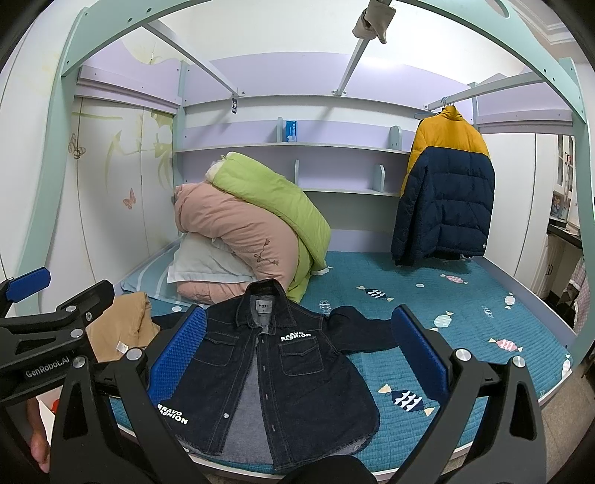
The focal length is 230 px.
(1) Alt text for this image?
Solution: Gripper facing a dark button-up shirt spread on a teal bed.
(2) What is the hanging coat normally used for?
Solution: It is worn to keep warm in cold weather.
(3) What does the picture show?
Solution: A gripper with blue pads reaches toward a dark denim shirt laid on a bed with a teal, fish-patterned cover, with piled bedding and a hanging puffer coat behind it.
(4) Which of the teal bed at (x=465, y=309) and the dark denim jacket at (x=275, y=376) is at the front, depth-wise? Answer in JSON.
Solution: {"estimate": "dark denim jacket"}
